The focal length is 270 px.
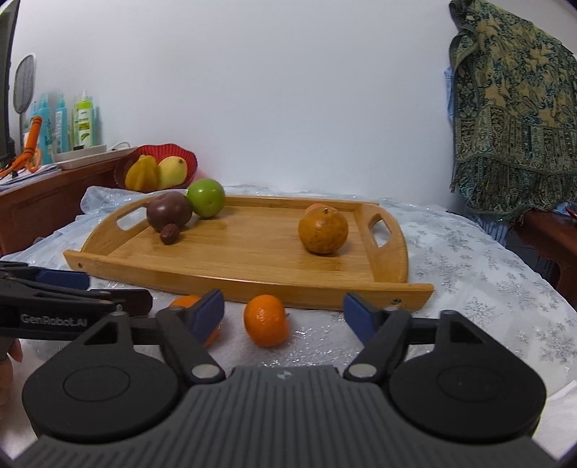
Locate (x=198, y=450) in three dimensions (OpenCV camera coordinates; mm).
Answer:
(-15, 38, 32)

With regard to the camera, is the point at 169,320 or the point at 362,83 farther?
the point at 362,83

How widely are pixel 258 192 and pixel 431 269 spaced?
0.460 metres

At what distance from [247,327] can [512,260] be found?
1.319ft

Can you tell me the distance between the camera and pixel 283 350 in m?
0.173

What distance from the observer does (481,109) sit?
499 mm

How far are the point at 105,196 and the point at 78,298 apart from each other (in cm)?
45.5

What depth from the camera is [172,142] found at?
2.386 ft

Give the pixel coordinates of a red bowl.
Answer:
(170,151)

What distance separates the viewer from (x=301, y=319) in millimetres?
201

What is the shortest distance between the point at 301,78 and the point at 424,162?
1.342 ft

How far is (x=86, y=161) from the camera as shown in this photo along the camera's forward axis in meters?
0.495

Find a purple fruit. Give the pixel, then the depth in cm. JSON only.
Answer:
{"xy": [168, 211], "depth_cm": 32.5}

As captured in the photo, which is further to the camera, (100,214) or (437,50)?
(437,50)

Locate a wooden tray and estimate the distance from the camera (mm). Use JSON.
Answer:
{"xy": [252, 259], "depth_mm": 276}

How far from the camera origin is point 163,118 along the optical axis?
0.703 m

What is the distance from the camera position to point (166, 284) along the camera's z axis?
0.718 ft

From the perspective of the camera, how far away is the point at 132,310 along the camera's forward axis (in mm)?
160

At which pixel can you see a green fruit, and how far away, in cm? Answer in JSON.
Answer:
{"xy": [206, 197], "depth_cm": 36.7}

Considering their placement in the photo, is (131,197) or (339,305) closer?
(339,305)

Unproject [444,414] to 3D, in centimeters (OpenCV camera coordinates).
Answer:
(3.2, 3.7, 3.7)

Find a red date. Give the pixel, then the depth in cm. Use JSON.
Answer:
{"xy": [170, 234], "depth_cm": 30.0}
